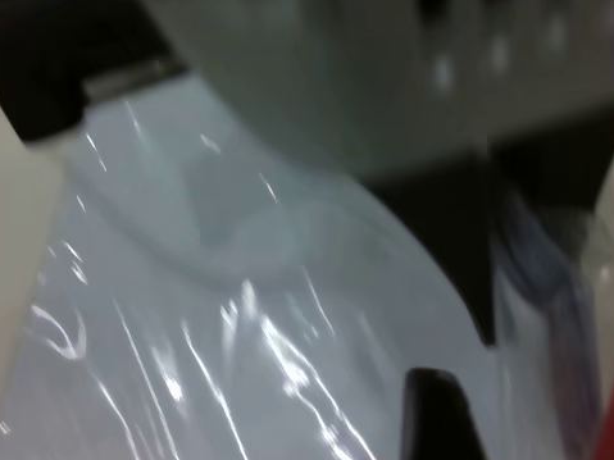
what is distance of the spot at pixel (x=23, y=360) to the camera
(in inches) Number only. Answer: 10.6
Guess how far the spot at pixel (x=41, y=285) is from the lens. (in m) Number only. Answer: 0.275
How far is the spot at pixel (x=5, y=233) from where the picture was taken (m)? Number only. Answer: 0.279
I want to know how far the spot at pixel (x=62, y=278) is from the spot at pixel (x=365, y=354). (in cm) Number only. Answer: 11.0
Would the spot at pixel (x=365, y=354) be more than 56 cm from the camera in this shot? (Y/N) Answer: N.
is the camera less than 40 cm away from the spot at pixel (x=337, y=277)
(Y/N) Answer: Y.
